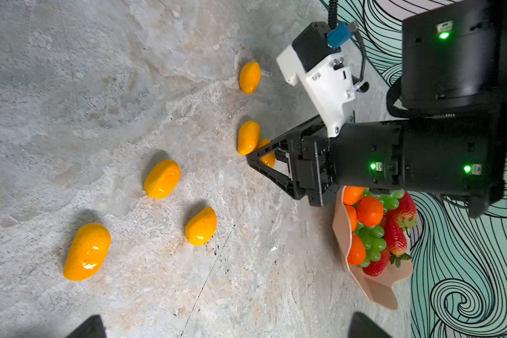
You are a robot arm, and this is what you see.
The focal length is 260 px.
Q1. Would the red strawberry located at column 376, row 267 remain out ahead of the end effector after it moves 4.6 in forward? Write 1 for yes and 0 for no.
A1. 1

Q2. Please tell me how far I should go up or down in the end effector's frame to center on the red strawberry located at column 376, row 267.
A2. down: 8.6 in

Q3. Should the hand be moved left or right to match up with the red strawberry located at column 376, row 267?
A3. right

